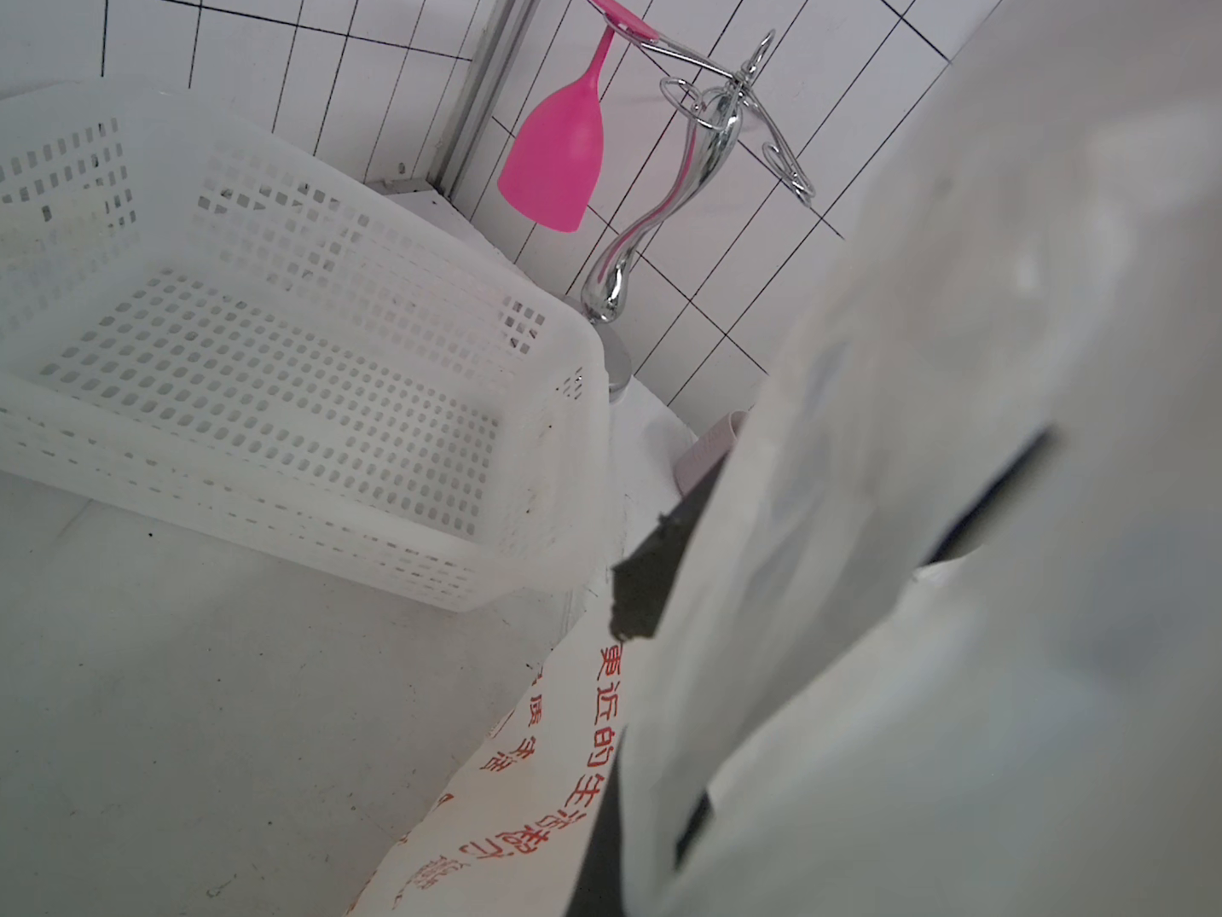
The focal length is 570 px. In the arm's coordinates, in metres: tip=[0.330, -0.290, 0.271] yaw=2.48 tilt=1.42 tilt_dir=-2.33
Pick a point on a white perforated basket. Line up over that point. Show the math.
White perforated basket: pixel (233, 348)
Spot straight below the gripper: below the image
Offset right in the image: about -0.175 m
Offset up in the image: about 0.292 m
Image right, in the arm's axes = (cos(yaw), sin(yaw)) = (cos(2.48), sin(2.48)) = (-0.789, 0.614)
Image up, in the arm's axes = (-sin(yaw), cos(yaw)) = (-0.614, -0.789)
Move = offset right * image right + offset up * image up = -0.175 * (-0.789, 0.614) + 0.292 * (-0.614, -0.789) = (-0.041, -0.338) m
New position = tip + move = (0.330, -0.290) + (-0.041, -0.338) = (0.289, -0.628) m
Distance to move = sqrt((-0.041)^2 + (-0.338)^2) = 0.340 m
Lined up to begin with (within 0.02 m)? 0.340 >= 0.02, so no
